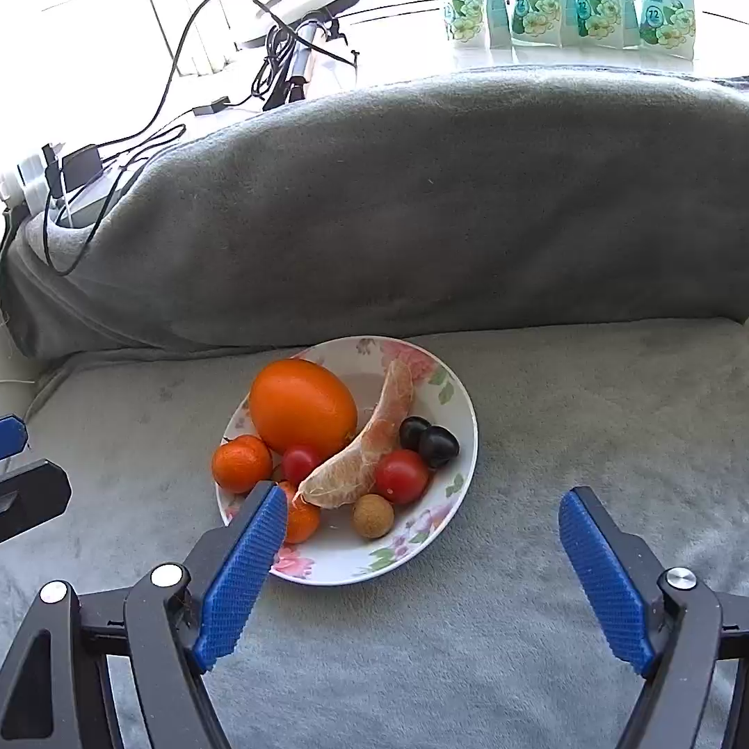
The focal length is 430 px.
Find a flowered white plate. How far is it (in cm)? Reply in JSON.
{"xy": [334, 558], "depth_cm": 23.2}
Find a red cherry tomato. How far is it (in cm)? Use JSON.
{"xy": [403, 473], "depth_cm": 24.4}
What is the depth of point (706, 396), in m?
0.262
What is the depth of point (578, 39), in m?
0.285
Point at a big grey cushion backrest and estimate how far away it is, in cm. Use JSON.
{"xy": [515, 197], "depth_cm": 24.1}
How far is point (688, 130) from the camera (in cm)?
18.1
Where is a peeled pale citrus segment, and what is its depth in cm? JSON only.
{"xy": [341, 479], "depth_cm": 24.1}
